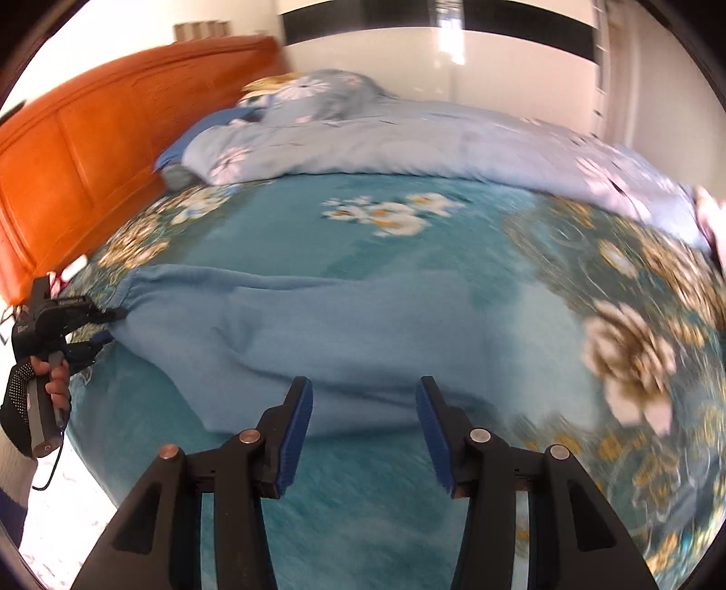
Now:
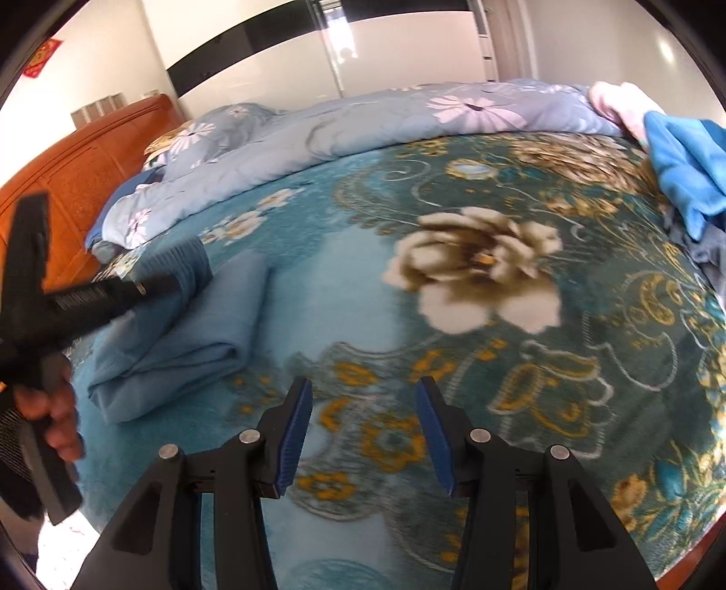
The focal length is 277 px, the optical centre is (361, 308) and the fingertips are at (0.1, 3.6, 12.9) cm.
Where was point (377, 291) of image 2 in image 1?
[578, 369]
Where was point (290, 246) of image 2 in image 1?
[478, 277]
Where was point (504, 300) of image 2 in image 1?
[647, 404]
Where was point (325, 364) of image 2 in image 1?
[548, 432]
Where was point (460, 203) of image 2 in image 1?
[618, 296]
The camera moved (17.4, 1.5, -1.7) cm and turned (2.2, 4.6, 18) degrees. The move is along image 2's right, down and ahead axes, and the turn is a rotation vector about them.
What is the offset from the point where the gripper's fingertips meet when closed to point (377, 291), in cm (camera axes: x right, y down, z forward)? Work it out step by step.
In image 1: (578, 369)
Lens distortion: too large to triangulate
Depth ≈ 21.5 cm
Right of the camera = (x - centre x) × depth / focal length = (377 - 361) × 21.5 / 277 = 1.2 cm
Down from the camera = (y - centre y) × depth / focal length = (291 - 308) × 21.5 / 277 = -1.3 cm
Offset = (right, down, depth) - fingertips = (1.2, -1.3, 21.5) - (0.1, 3.6, 12.9) = (1.1, -4.9, 8.6) cm
Would the fingertips close on that exact spot? no
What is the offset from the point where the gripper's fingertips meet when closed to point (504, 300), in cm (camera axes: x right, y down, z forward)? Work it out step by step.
In image 1: (647, 404)
Lens distortion: too large to triangulate
Depth ≈ 17.3 cm
Right of the camera ≈ 9.9 cm
Down from the camera ≈ -0.6 cm
Offset = (right, down, depth) - fingertips = (9.9, -0.6, 17.3) - (0.1, 3.6, 12.9) = (9.8, -4.2, 4.4) cm
Would the fingertips close on that exact spot? no
